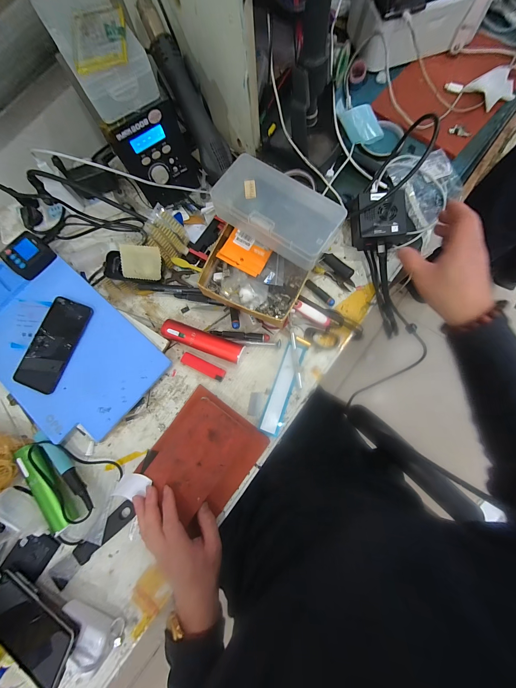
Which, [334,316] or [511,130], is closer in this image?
[334,316]

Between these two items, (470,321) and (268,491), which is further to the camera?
(268,491)

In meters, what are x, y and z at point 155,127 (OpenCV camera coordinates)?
(-0.153, -0.324, 0.371)

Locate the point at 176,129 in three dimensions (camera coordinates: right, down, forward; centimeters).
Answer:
(-13.0, -34.1, 39.2)

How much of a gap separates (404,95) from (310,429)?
70.8cm

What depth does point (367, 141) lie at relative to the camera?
459mm

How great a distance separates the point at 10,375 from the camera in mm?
421

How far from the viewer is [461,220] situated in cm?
30.4

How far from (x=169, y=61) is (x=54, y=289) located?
402mm

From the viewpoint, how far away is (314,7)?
310 mm

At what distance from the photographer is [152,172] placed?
1.386ft

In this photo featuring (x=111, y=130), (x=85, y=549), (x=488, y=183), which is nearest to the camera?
(x=111, y=130)

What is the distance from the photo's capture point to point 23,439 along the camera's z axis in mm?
419

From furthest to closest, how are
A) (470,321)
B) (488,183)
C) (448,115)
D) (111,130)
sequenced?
(488,183) > (448,115) > (111,130) > (470,321)

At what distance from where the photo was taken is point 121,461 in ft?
1.352

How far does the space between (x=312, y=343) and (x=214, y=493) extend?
0.937ft

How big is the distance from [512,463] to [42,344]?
975mm

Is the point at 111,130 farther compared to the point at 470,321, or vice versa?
the point at 111,130

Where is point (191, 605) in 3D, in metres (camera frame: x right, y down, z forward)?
(-0.088, 0.343, 0.325)

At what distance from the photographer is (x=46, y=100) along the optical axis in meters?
0.449

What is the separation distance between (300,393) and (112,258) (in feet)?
1.390

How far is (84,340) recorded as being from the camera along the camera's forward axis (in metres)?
0.429

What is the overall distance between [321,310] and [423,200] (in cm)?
27.7
